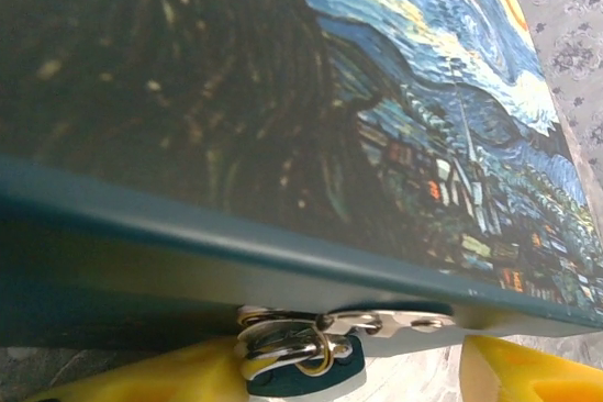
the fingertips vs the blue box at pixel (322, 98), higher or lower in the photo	lower
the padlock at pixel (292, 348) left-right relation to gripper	left
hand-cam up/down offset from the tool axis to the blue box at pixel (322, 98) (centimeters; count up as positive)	5.9
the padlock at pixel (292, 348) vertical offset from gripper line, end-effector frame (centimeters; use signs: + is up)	1.7
